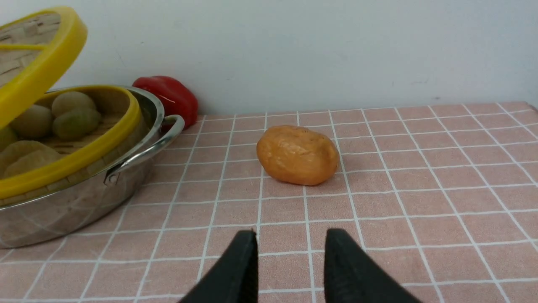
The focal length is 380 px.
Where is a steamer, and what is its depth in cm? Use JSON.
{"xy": [90, 147], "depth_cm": 35.7}
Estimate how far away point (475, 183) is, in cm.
39.4
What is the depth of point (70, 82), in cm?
57.3
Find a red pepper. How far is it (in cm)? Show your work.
Pixel: (170, 97)
Opposite edges: (148, 77), (196, 118)
Size in pixels = sqrt((196 - 148)^2 + (118 - 77)^2) = 63 px
Real size: about 8.6 cm
Depth = focal length * real size / size in pixels = 380 * 8.6 / 63 = 51.9 cm
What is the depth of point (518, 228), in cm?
33.5
